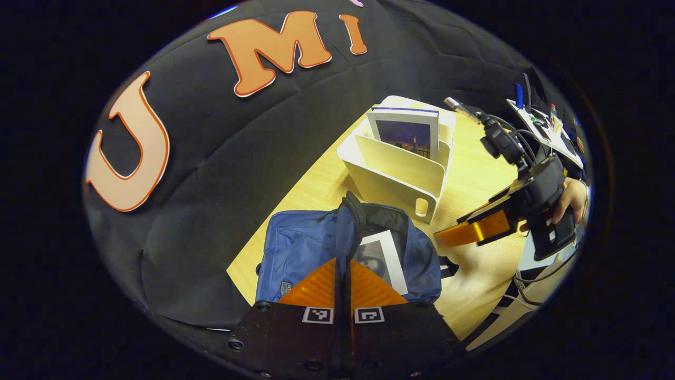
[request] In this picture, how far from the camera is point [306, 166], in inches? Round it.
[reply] 25in
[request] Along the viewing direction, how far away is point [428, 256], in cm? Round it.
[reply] 29cm
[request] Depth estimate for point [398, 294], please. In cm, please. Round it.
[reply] 8cm
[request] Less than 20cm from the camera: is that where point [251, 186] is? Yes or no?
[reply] No
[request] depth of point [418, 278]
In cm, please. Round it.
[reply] 26cm
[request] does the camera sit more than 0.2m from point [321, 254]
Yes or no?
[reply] Yes
